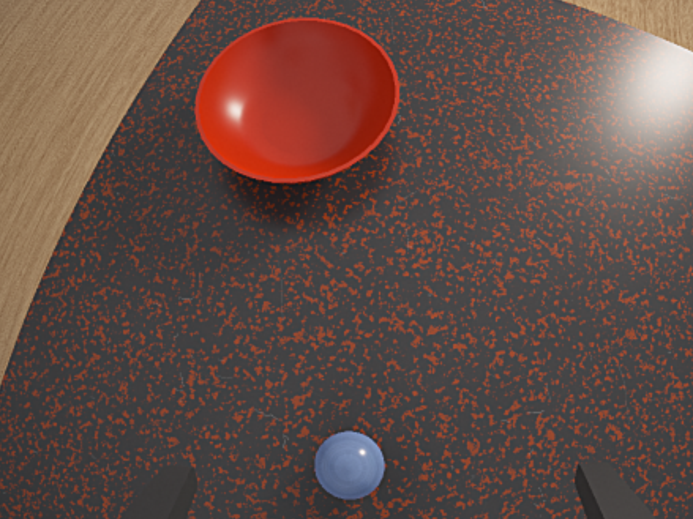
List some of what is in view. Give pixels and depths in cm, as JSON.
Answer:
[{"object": "bowl", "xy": [297, 100], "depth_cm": 41.1}, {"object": "ball", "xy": [349, 466], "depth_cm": 28.5}]

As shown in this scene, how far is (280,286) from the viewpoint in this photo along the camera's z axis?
1.200ft

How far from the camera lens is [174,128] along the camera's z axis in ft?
1.35

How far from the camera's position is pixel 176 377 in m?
0.35

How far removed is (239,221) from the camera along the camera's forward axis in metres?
0.38

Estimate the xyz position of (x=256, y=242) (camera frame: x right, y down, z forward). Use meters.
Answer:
(-0.066, -0.012, 0.377)

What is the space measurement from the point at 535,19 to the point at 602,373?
331 mm

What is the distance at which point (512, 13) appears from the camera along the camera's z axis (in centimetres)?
44.4

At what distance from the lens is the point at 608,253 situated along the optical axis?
14.32 inches

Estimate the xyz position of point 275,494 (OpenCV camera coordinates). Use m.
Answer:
(-0.049, 0.155, 0.320)

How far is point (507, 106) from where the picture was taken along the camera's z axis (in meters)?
0.41

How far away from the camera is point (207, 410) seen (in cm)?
33.9

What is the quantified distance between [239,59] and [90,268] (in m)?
0.20
